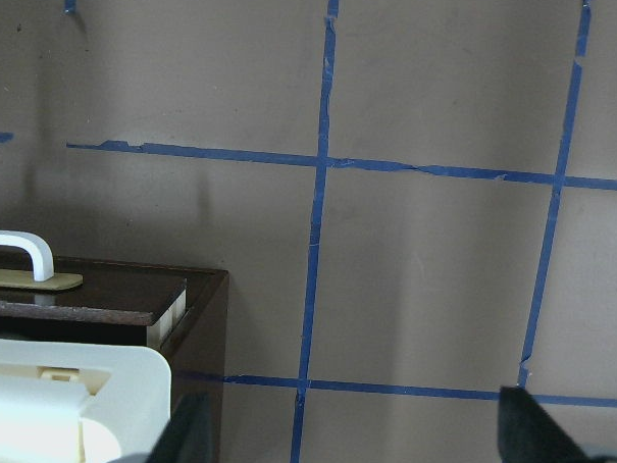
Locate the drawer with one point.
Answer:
[110,291]

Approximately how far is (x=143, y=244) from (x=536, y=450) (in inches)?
16.99

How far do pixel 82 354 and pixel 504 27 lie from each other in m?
0.440

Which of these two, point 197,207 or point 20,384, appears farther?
point 197,207

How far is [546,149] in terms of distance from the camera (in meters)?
0.463

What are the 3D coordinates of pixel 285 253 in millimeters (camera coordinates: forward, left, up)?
(486, 24, -22)

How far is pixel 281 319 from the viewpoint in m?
0.500

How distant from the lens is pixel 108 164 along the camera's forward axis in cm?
46.8

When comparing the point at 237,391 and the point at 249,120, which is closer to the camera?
the point at 249,120

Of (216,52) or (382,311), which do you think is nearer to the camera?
(216,52)

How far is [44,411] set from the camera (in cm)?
21.7

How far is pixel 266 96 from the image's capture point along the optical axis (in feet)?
1.489

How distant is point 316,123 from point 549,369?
1.192 ft

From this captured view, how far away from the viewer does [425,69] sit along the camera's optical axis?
44.9 cm

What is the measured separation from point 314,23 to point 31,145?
297 mm

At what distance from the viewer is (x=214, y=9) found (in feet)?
1.437

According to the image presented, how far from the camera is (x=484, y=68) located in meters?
0.448

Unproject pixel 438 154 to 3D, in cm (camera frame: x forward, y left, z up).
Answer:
(46.5, -12.7, 7.6)
